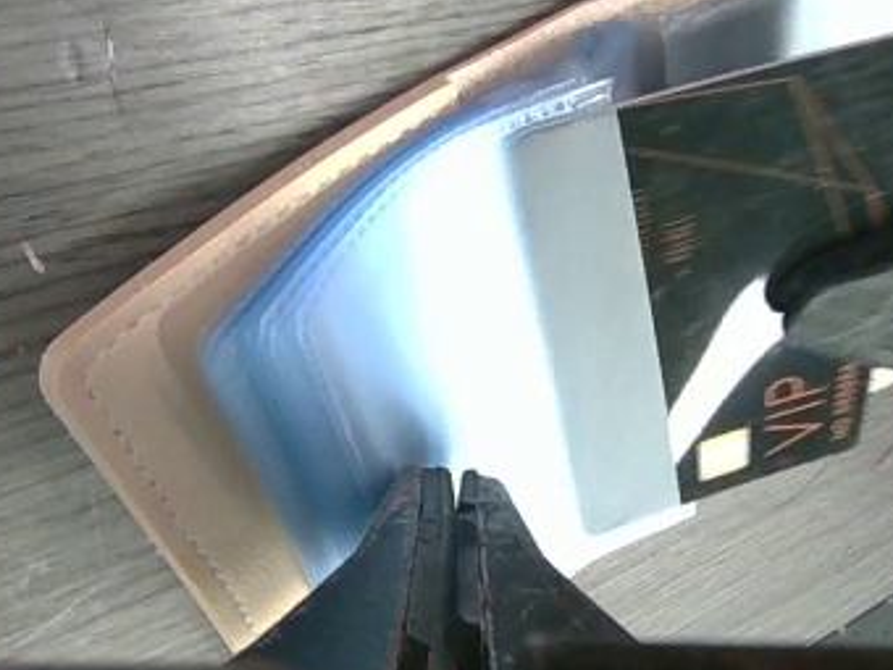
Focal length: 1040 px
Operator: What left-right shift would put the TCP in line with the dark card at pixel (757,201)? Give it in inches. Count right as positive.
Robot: 1.7
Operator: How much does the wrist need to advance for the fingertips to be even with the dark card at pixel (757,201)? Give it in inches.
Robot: 1.0
